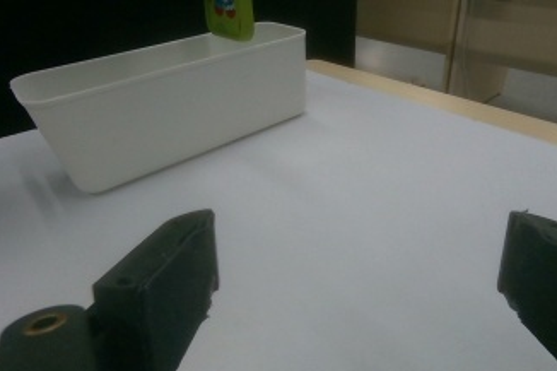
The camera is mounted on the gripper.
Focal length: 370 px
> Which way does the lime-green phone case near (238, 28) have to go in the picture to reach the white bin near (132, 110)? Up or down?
down
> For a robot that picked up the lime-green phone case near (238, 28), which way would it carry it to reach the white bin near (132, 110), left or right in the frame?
left
